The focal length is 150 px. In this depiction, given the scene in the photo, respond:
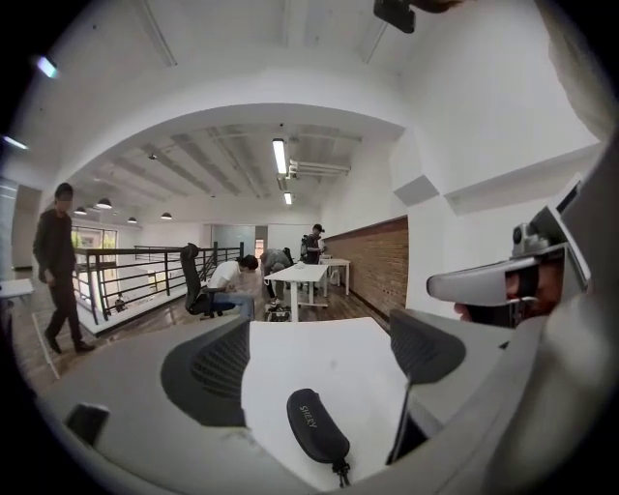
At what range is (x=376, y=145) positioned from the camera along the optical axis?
1.658 metres

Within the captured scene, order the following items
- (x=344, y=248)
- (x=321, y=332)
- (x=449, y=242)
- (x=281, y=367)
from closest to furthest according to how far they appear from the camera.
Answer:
(x=281, y=367) < (x=321, y=332) < (x=449, y=242) < (x=344, y=248)

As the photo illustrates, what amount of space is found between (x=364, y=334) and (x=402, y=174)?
120.8 cm

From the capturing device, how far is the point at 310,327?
22.62 inches

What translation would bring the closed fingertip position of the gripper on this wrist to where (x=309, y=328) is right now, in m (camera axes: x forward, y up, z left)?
(0.457, -0.296, 0.033)

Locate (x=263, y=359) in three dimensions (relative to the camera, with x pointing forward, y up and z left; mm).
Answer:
(371, -353, 159)

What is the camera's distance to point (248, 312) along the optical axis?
1.433 m

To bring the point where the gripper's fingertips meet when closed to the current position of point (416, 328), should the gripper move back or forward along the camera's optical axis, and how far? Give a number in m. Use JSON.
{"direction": "back", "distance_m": 0.055}

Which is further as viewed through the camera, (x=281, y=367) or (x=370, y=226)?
(x=370, y=226)

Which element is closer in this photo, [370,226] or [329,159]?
[370,226]

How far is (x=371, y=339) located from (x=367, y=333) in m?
0.045

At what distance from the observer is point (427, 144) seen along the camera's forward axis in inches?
32.75

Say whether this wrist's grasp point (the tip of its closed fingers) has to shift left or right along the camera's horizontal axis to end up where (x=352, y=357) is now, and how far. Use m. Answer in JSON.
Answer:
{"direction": "right", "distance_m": 0.111}

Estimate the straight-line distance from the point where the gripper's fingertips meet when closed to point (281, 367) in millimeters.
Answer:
395

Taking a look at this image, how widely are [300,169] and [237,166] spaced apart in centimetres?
136.7

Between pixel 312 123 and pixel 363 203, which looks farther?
pixel 363 203

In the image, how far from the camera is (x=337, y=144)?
2.228 m

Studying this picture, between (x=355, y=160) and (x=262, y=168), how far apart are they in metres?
2.073

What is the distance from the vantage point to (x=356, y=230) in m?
2.540

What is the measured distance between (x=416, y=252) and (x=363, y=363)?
111.4 cm

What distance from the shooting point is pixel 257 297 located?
7.950 ft

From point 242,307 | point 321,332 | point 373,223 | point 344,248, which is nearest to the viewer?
point 321,332

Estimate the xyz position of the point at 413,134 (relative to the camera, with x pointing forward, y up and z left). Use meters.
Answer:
(0.840, 0.862, -0.763)

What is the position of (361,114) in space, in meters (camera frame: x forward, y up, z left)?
(0.833, 0.968, -0.340)

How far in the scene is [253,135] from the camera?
6.401 ft

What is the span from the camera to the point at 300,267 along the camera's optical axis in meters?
1.953

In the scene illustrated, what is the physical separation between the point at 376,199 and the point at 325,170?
1403 mm
